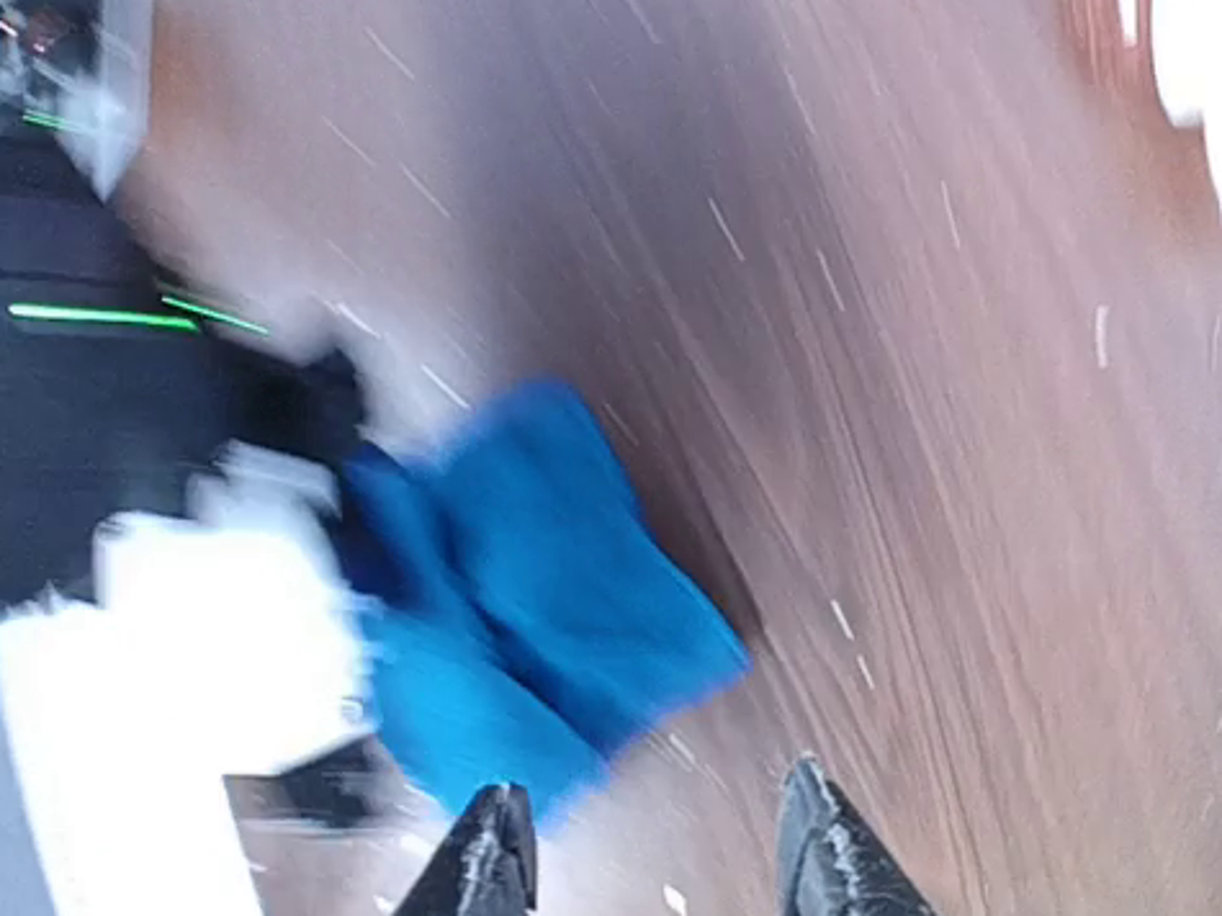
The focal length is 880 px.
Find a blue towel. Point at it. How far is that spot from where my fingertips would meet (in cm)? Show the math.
Where the fingertips would meet: pixel (657, 825), depth ≈ 9.2 cm
Blue towel: pixel (541, 634), depth ≈ 29.8 cm
Forward = object depth - fingertip depth = 29.8 - 9.2 = 20.6 cm
Right of the fingertips ≈ -3.8 cm
Down from the fingertips ≈ 4.3 cm
Distance = sqrt(forward^2 + right^2 + down^2) = sqrt(20.6^2 + (-3.8)^2 + 4.3^2) = 21.4 cm
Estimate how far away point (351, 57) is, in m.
0.406
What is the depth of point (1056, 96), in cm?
34.6
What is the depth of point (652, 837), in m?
0.290
